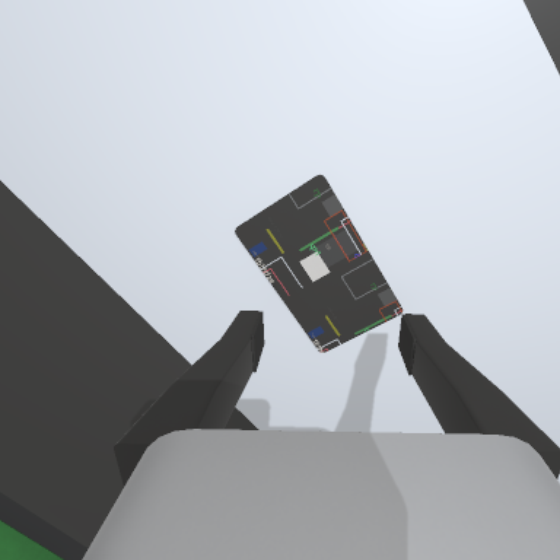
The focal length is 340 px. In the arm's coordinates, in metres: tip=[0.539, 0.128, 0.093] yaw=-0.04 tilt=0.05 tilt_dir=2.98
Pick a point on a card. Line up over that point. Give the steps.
Card: at (320, 266)
Going straight down, the gripper lands at: (333, 298)
Error right in the picture ≈ -0.008 m
Error up in the picture ≈ 0.019 m
Picture right, in the arm's axes = (cos(yaw), sin(yaw)) = (cos(-0.04), sin(-0.04)) = (0.999, -0.040)
Picture up, in the arm's axes = (-sin(yaw), cos(yaw)) = (0.040, 0.999)
Move = error right × picture right + error up × picture up = -0.008 × (0.999, -0.040) + 0.019 × (0.040, 0.999) = (-0.007, 0.019) m
Goal = tip + move = (0.539, 0.128) + (-0.007, 0.019) = (0.532, 0.147) m
Length of the move = √((-0.007)² + 0.019²) = 0.02025 m
Lined up already (within 0.02 m)? 0.02025 ≥ 0.02, so no
